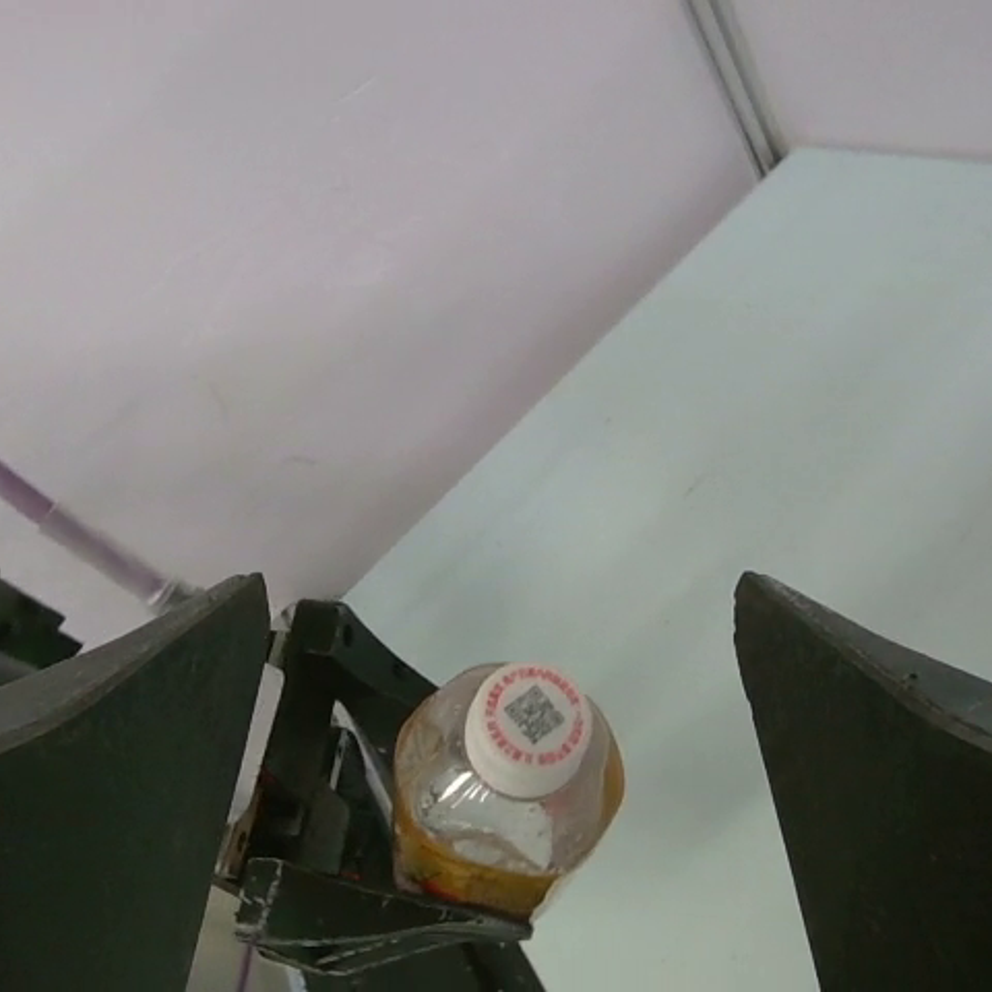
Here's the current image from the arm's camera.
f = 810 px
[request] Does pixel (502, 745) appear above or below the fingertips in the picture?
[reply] Below.
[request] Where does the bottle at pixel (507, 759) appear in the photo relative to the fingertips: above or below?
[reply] Below.
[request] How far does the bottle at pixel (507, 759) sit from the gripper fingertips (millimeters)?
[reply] About 60 millimeters.
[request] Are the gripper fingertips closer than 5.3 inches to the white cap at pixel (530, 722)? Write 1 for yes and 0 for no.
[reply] 1
